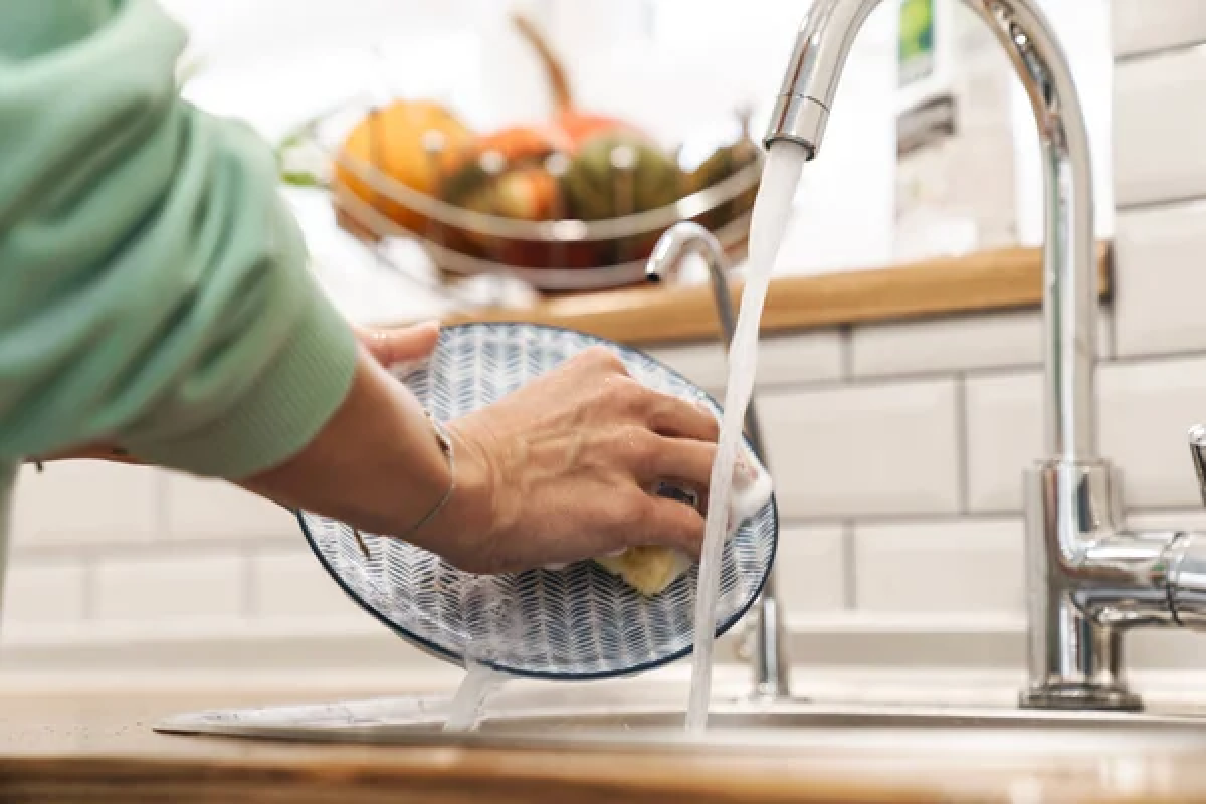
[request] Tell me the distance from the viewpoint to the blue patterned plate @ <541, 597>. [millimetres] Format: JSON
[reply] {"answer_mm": 1186}
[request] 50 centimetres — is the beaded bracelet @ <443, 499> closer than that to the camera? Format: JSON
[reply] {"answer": false}
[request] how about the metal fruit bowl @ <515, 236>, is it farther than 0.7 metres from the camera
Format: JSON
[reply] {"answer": true}
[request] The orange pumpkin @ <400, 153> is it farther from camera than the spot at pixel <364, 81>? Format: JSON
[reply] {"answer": false}
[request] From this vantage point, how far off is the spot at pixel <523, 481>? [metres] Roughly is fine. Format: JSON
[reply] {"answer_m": 1.09}
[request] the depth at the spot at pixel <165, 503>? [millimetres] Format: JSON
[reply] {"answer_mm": 1663}
